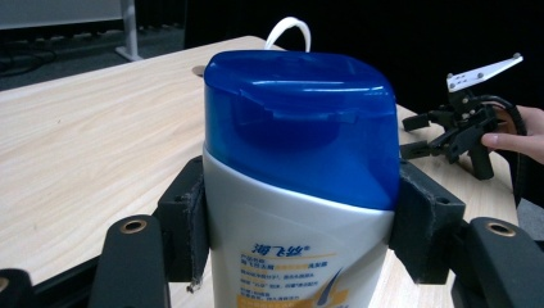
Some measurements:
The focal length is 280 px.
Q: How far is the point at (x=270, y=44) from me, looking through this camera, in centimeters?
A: 26.5cm
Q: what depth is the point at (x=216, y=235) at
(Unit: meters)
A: 0.080m
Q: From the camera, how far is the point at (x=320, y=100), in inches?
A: 2.4in
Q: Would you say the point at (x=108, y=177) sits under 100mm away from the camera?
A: no
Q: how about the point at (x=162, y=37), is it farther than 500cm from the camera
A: no
